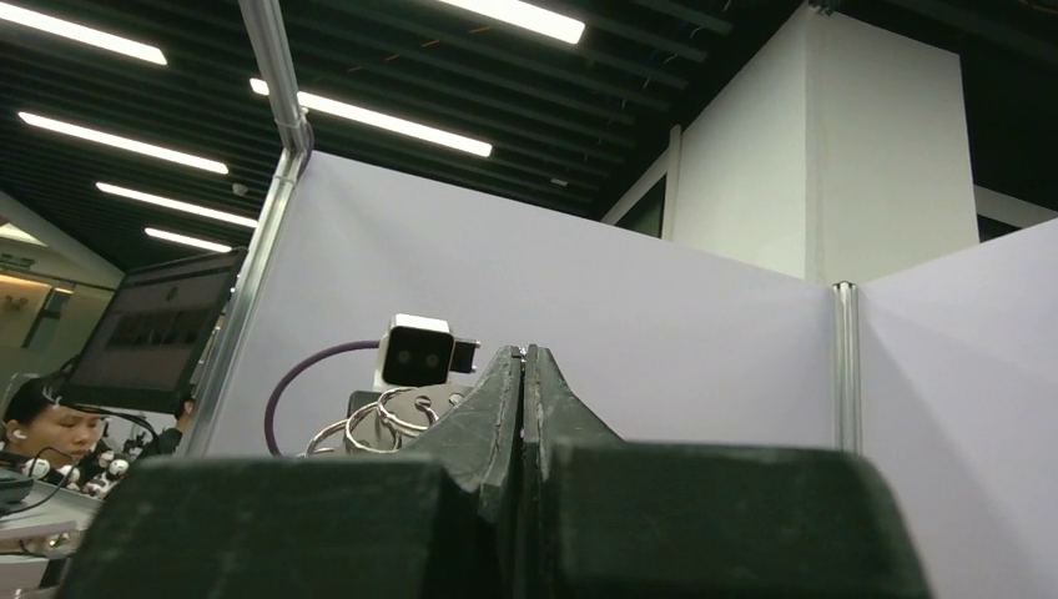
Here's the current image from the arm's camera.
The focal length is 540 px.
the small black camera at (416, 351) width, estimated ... 4 cm
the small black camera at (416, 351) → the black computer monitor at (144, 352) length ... 50 cm
